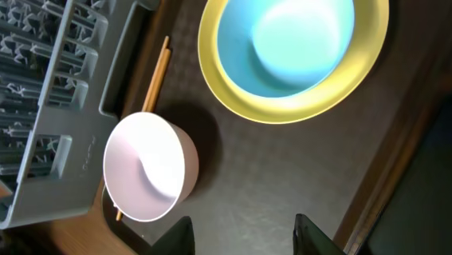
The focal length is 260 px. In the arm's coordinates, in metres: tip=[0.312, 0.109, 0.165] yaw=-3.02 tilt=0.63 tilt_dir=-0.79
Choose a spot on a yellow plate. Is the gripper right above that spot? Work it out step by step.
Yellow plate: at (289, 109)
Spot straight below the gripper: (311, 187)
Gap right in the image ≈ -0.018 m
Gap up in the image ≈ 0.077 m
Image right, in the arm's axes = (cos(yaw), sin(yaw)) = (cos(-3.02), sin(-3.02)) = (-0.993, -0.121)
Image up, in the arm's axes = (-sin(yaw), cos(yaw)) = (0.121, -0.993)
Move = gap right × image right + gap up × image up = -0.018 × (-0.993, -0.121) + 0.077 × (0.121, -0.993) = (0.027, -0.074) m
New position = tip + move = (0.312, 0.109) + (0.027, -0.074) = (0.339, 0.035) m
Length of the move = √(0.027² + (-0.074)²) = 0.079 m
Lined up (within 0.02 m)? 0.079 ≥ 0.02, so no
